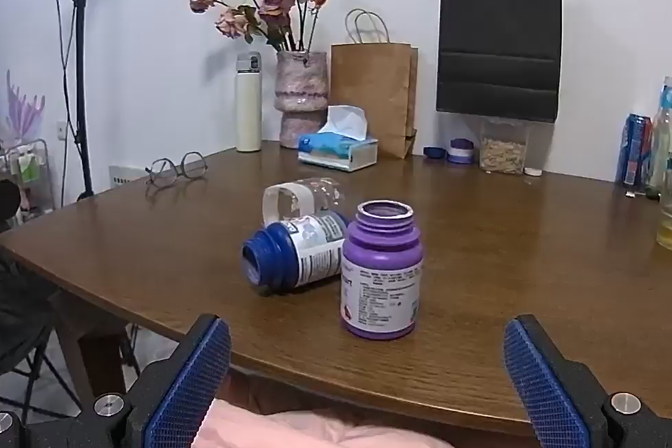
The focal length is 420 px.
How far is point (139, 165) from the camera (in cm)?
139.2
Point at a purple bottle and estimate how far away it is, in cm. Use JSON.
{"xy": [381, 280], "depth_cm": 30.7}
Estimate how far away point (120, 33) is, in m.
1.264
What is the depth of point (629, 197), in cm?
75.9
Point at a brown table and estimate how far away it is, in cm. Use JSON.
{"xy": [547, 287], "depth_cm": 41.2}
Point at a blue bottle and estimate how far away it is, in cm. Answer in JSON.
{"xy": [295, 254], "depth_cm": 36.7}
